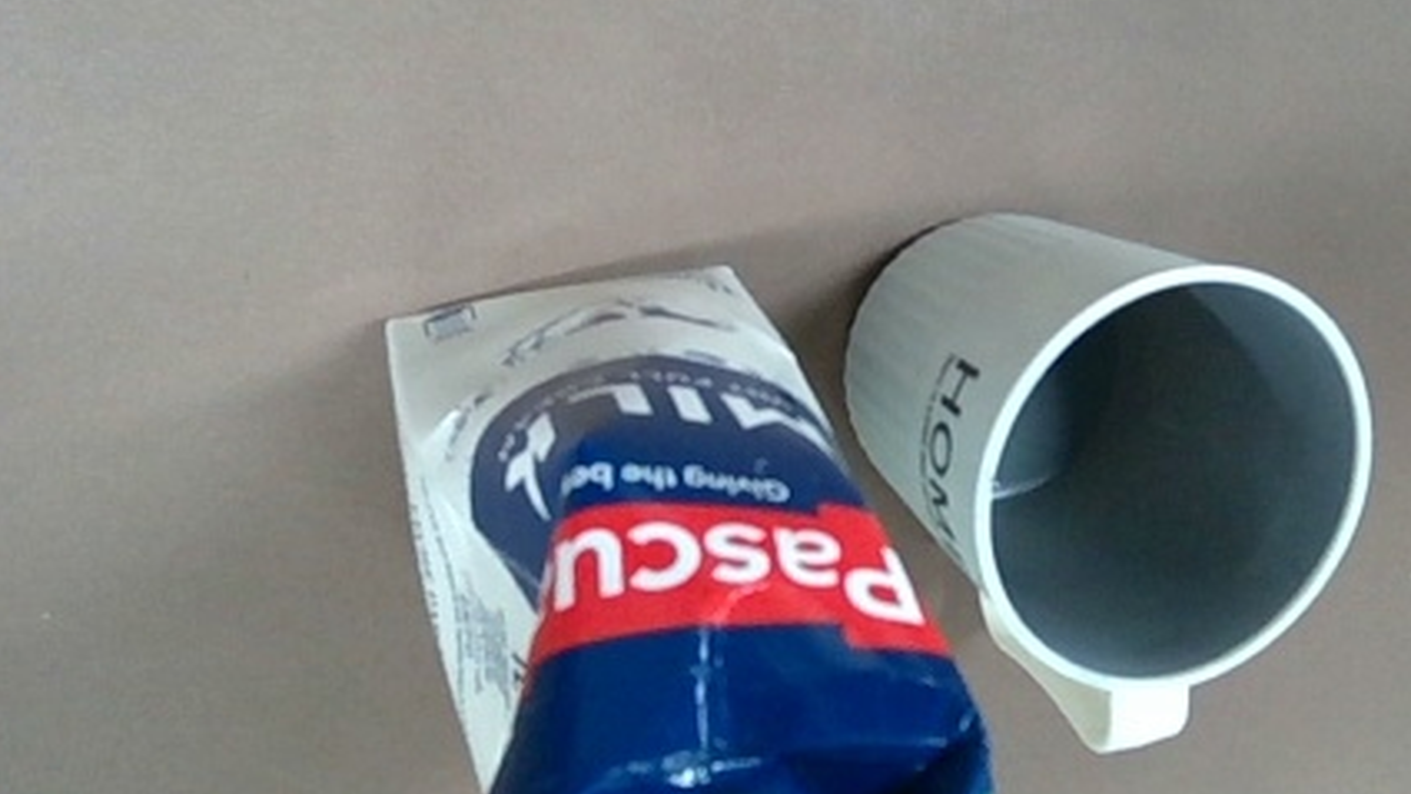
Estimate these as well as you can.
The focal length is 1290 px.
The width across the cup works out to 76 mm.
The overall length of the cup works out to 114 mm.
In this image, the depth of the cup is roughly 318 mm.
